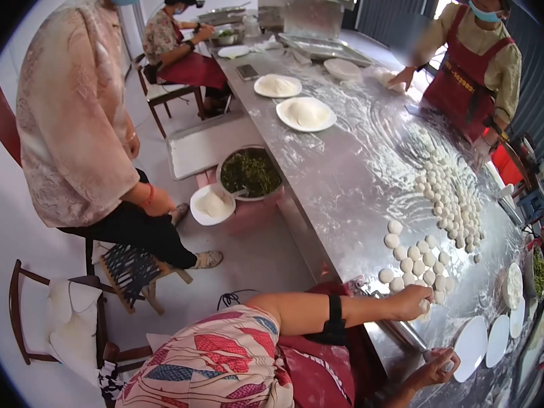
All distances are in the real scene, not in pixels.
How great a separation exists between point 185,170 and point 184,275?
19.92 inches

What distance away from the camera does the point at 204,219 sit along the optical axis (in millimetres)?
772

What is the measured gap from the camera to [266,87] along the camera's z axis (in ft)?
2.209

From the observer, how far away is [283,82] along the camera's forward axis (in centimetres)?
67.8

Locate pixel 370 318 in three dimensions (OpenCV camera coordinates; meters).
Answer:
(0.166, 0.193, 0.286)

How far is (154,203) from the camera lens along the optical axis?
0.433 meters

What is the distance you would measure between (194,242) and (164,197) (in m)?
0.644

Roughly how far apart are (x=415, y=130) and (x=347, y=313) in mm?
734

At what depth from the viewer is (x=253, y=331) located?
0.643 ft

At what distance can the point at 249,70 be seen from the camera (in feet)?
2.517

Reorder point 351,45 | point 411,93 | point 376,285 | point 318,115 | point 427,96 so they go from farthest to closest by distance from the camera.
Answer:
point 351,45 > point 411,93 > point 427,96 > point 318,115 > point 376,285

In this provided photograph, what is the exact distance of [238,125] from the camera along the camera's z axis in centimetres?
103.0

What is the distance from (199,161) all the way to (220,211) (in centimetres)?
28.8

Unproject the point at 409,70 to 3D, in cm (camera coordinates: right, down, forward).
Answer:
(60.5, -60.4, 63.3)

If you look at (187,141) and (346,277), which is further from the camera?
(187,141)

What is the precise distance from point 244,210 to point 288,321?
575mm

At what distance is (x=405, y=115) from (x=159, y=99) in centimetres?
130.2

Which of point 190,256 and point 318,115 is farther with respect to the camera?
point 190,256

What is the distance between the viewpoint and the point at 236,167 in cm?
85.9

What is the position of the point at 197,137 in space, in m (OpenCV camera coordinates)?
(-0.377, -0.338, 0.972)

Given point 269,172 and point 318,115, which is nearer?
point 318,115

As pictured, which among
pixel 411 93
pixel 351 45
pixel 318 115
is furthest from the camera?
pixel 351 45

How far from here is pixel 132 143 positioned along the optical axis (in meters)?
0.579
